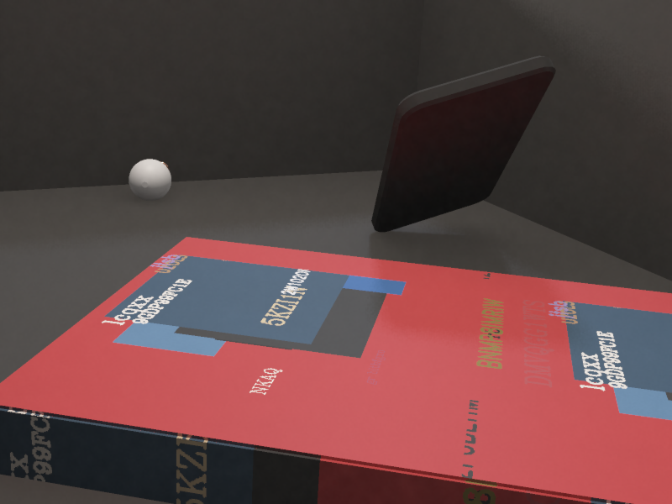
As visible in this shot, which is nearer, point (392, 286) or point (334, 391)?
point (334, 391)

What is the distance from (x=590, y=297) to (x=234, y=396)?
0.167 meters

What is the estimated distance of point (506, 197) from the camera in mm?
565

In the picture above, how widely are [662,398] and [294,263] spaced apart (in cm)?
16.2

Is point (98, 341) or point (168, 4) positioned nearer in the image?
point (98, 341)

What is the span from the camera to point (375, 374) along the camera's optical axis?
276 mm

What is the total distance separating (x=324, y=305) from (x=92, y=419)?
0.113 meters

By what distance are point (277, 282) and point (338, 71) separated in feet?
0.989

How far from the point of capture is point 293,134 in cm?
61.6

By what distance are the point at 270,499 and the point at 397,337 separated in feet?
0.291

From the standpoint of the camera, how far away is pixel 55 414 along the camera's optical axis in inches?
9.50

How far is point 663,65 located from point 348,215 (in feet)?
0.642

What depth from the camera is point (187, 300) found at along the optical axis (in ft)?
1.072

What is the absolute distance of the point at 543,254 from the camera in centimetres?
48.1

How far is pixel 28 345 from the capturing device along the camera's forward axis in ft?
1.089

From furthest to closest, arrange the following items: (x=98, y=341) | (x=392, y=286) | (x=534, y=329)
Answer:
(x=392, y=286)
(x=534, y=329)
(x=98, y=341)

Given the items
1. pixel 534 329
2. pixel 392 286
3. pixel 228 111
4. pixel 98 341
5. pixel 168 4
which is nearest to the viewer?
pixel 98 341

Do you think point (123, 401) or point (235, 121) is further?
point (235, 121)

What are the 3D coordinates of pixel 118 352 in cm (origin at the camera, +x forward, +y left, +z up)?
(28.1, 7.0, -3.2)

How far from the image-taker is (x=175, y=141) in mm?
579

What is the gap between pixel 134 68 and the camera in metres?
0.553

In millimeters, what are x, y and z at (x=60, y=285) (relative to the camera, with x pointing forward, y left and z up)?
(394, 124, -15)

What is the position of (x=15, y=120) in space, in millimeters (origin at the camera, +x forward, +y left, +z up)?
(530, 194, 80)
